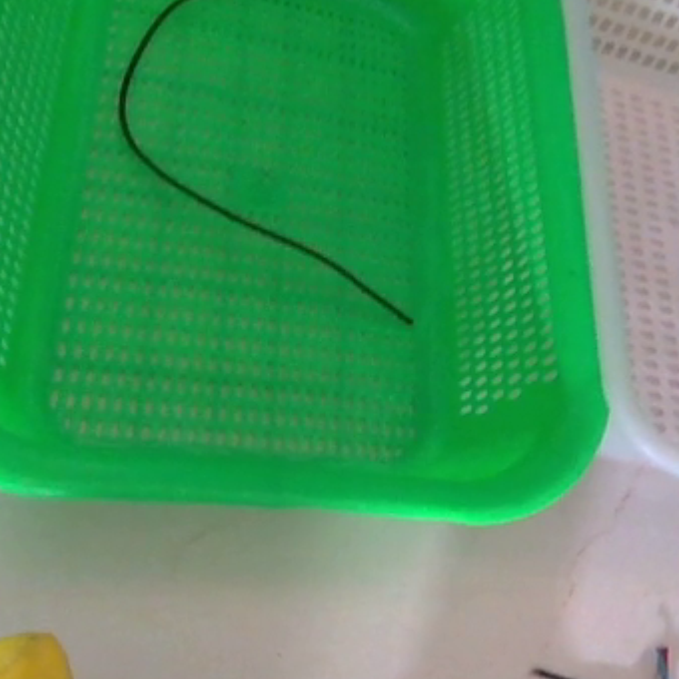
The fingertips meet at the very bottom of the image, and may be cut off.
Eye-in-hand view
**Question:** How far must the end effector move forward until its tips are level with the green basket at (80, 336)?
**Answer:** 10 in from the fingertips.

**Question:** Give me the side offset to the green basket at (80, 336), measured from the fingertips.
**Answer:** Probably 6 in left.

